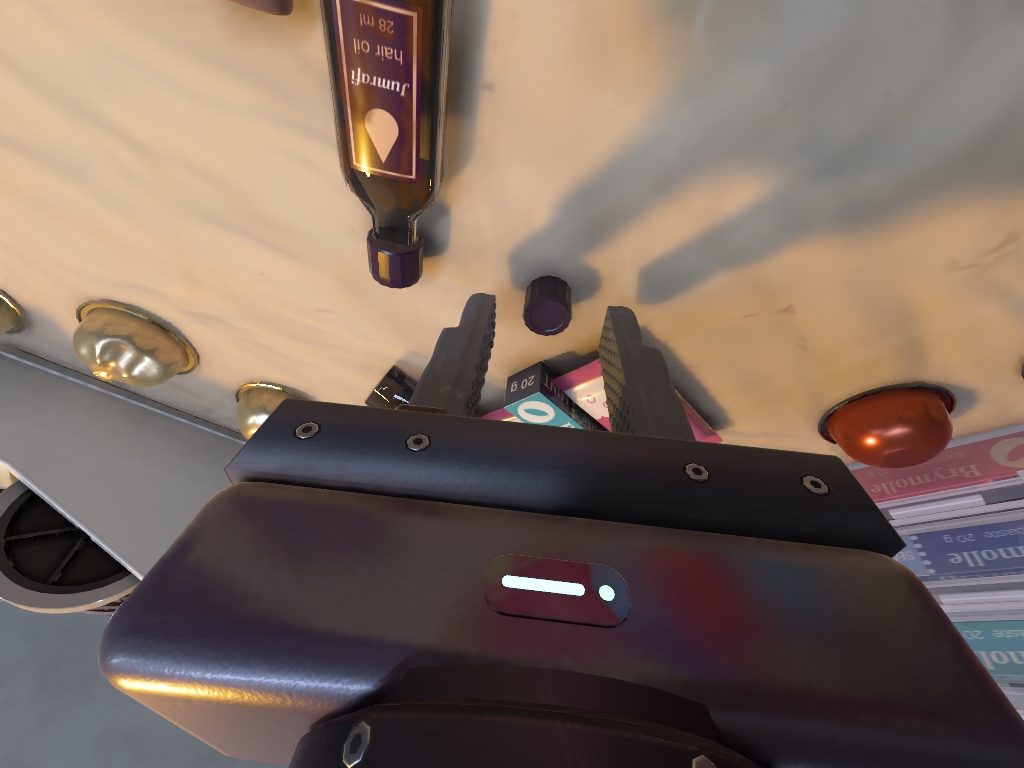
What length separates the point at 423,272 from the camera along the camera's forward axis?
6.72 inches

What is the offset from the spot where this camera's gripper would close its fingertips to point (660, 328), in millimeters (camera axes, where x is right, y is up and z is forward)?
(52, 0, 19)

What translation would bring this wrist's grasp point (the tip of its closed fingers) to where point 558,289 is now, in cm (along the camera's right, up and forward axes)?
(0.4, 1.3, -0.2)

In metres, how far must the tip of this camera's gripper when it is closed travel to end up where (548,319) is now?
0.002

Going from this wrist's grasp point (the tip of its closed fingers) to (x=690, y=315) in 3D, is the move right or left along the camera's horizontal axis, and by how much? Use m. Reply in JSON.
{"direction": "right", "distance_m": 0.063}

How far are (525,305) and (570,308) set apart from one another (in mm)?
18

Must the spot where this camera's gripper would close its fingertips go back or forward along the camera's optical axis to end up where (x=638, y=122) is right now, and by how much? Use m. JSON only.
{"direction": "back", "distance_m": 0.041}

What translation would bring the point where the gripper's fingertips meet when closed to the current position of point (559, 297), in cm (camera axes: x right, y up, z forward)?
(0.4, 0.9, -0.5)

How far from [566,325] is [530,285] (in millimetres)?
23

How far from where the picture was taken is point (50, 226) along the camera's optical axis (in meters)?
0.172

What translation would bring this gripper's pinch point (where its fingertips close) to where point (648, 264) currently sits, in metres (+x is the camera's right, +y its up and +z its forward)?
(0.039, 0.022, -0.005)

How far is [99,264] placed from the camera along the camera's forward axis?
186mm

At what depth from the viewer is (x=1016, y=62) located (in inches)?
4.01

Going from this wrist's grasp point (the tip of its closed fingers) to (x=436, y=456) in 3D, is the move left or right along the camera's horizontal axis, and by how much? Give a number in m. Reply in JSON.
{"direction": "left", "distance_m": 0.028}

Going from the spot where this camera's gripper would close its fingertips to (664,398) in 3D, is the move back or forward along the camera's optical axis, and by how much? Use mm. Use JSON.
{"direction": "back", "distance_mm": 53}

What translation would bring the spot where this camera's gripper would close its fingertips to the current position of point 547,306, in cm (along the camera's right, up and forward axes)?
(-0.1, 0.6, -0.3)

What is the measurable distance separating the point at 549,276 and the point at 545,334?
2.4cm

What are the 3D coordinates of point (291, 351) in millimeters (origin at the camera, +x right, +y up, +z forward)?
(-122, 18, 221)

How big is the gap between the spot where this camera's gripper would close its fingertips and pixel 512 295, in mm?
25

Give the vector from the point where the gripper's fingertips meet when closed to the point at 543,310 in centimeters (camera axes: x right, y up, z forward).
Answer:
(-0.2, 0.4, -0.2)
